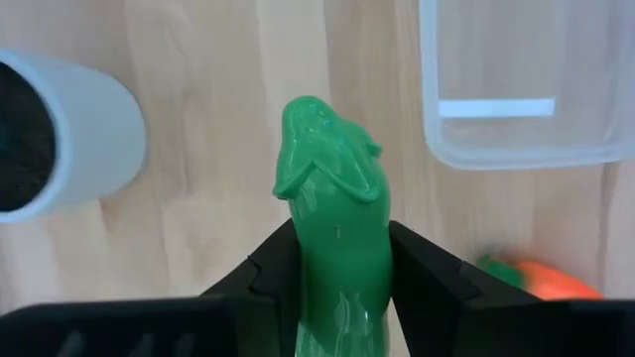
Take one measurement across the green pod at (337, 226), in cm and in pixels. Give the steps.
True span ~ 2.7 cm
Edges: (293, 228), (388, 224)
Apparent span = sqrt((388 - 293)**2 + (228 - 224)**2) = 95 px
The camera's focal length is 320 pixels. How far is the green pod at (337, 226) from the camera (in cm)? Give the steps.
Depth = focal length * true span / apparent span = 320 * 2.7 / 95 = 9.1 cm
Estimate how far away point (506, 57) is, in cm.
22.0
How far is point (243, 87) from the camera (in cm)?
23.3
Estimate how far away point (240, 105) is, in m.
0.235
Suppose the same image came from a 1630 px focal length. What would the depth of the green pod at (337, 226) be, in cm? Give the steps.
Depth = focal length * true span / apparent span = 1630 * 2.7 / 95 = 46.3 cm
